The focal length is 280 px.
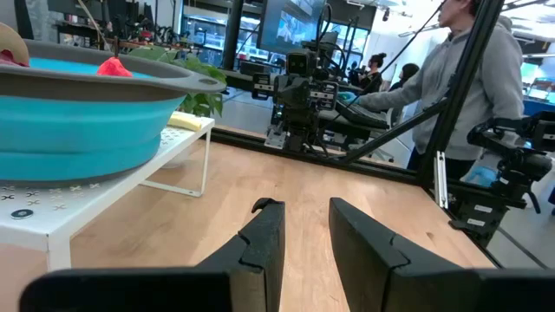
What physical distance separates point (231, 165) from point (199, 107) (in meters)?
0.19

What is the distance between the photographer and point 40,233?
0.15 m

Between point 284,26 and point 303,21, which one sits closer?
point 284,26

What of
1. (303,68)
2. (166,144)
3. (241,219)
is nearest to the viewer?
(166,144)

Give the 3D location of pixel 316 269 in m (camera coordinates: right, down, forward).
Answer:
(0.050, 0.149, 0.374)

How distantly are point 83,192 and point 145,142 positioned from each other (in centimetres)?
5.4

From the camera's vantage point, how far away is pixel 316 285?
1.136ft

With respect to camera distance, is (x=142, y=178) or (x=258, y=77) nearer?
(x=142, y=178)

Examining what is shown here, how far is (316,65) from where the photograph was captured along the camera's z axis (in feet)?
2.07

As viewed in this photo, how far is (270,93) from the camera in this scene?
61.3 cm

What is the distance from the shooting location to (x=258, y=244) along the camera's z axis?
6.9cm

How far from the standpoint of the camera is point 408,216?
1.904ft

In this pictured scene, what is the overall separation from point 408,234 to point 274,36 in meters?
0.96

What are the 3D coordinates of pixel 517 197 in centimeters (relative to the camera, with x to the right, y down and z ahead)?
(63.8, 10.4, 74.6)

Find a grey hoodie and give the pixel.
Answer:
(500, 76)

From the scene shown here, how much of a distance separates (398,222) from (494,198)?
16.05 inches

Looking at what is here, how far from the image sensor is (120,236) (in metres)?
0.36

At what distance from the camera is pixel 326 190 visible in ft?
2.04
